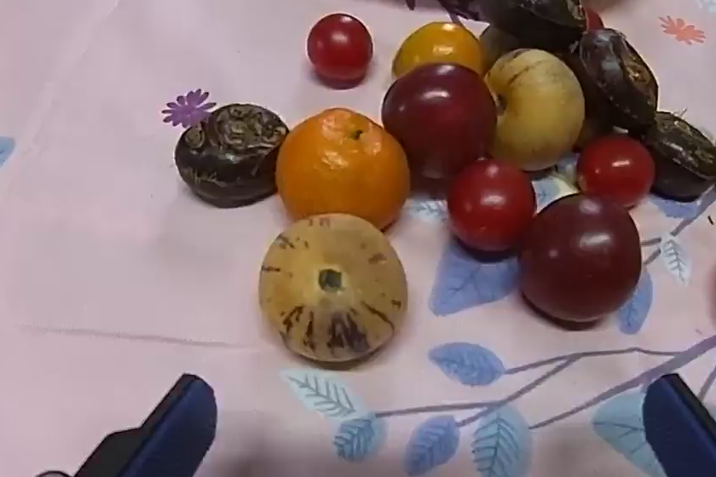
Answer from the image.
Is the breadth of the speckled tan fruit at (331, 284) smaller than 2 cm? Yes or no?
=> no
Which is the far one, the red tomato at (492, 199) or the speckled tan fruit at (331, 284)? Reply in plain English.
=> In this photo, of the red tomato at (492, 199) and the speckled tan fruit at (331, 284), the more distant one is the red tomato.
